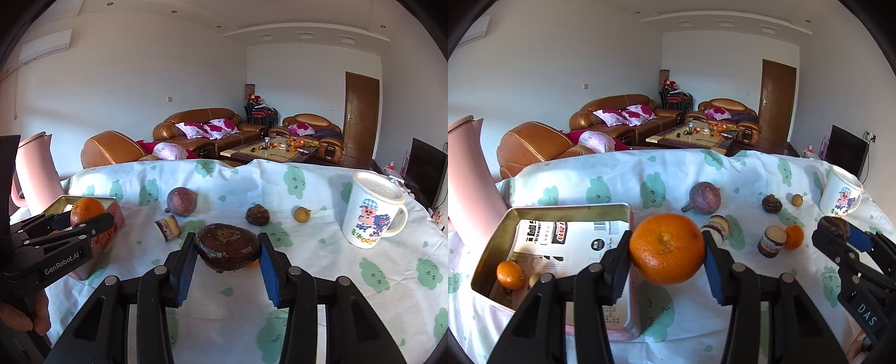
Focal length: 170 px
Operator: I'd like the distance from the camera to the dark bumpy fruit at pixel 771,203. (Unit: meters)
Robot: 0.255
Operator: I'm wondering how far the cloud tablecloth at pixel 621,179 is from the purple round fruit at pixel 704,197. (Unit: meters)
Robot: 0.131
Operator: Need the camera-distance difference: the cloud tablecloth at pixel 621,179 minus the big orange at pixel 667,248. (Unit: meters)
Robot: 0.179
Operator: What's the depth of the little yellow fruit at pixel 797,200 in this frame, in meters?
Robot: 0.268
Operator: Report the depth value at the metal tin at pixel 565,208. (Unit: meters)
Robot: 0.198
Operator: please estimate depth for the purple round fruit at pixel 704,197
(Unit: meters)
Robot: 0.235
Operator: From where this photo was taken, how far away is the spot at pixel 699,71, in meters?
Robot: 3.463
